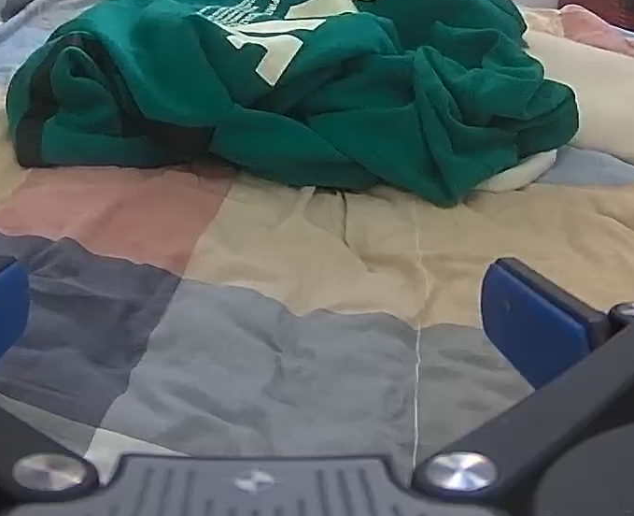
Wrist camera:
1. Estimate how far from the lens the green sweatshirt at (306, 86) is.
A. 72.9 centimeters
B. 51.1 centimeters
A. 72.9 centimeters
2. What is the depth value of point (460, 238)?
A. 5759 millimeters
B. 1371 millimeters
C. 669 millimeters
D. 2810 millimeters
C. 669 millimeters
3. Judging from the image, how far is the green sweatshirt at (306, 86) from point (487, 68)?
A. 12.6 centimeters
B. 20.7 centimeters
B. 20.7 centimeters
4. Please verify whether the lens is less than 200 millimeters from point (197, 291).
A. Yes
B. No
B. No
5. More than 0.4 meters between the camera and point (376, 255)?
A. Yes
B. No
A. Yes
